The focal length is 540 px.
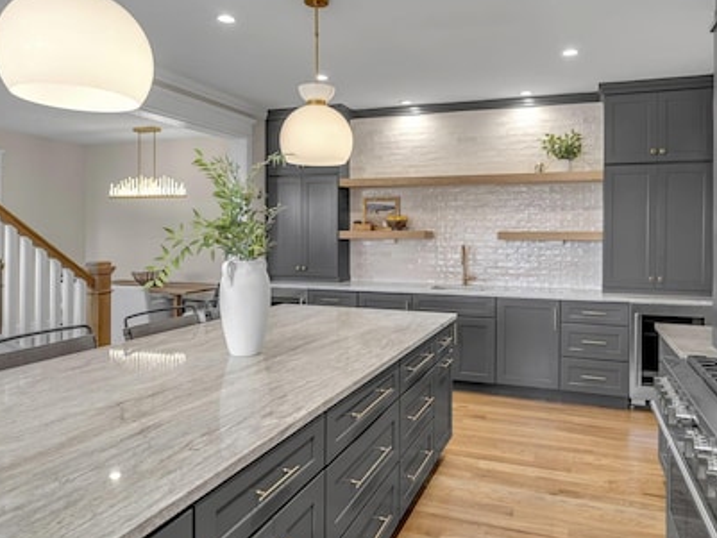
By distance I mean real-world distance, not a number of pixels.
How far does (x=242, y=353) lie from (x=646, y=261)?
12.0 ft

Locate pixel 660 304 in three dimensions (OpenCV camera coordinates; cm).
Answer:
(236, 27, 410)

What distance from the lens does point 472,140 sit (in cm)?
529

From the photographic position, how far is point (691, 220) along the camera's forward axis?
425 centimetres

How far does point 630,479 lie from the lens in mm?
3081

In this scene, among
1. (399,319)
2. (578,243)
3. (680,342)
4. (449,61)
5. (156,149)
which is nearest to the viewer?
(680,342)

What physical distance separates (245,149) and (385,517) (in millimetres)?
4218

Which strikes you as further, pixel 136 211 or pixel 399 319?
pixel 136 211

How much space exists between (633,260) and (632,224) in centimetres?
30

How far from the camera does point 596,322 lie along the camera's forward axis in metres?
4.32

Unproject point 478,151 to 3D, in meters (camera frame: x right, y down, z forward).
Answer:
(1.21, -1.18, 5.27)

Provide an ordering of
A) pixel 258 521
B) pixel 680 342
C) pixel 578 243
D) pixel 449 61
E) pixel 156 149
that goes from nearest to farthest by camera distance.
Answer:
pixel 258 521
pixel 680 342
pixel 449 61
pixel 578 243
pixel 156 149

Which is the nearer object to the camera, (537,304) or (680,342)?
(680,342)

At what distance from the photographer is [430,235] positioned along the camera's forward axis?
5372 mm

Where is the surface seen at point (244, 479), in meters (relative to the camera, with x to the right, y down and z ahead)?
(-0.25, 0.47, 1.29)

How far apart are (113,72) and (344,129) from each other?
4.75 ft

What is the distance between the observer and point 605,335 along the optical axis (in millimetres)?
4300

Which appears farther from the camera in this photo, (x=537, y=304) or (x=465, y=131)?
(x=465, y=131)

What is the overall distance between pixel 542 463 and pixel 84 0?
324 centimetres

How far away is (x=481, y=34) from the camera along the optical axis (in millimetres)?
3385

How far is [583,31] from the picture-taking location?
3.26 meters

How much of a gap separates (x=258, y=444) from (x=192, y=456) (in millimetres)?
149

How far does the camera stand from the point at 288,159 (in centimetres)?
268
